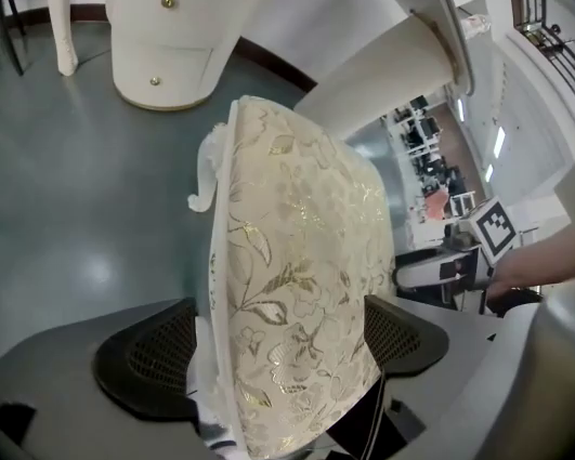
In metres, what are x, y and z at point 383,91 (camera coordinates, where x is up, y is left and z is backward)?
(0.495, -0.358, -0.427)

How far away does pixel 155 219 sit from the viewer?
0.335m

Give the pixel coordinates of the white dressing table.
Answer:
(169, 30)

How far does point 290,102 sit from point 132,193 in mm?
833

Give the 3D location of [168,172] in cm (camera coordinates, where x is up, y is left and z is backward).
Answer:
(15.0, 32.0, -36.1)

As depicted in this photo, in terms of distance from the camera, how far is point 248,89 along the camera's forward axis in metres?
0.564

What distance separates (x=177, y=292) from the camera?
0.347 metres

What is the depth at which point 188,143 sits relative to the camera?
0.400 metres

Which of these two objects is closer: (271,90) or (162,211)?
(162,211)

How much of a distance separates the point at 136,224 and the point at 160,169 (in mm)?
158

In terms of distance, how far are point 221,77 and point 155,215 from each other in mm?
621

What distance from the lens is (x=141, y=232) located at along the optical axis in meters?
0.311

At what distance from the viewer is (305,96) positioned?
24.97 inches

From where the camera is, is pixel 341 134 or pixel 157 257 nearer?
pixel 157 257

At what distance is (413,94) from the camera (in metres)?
0.399

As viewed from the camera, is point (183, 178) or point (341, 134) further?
point (341, 134)

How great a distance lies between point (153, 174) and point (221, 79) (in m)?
0.505

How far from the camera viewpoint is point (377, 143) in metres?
1.485
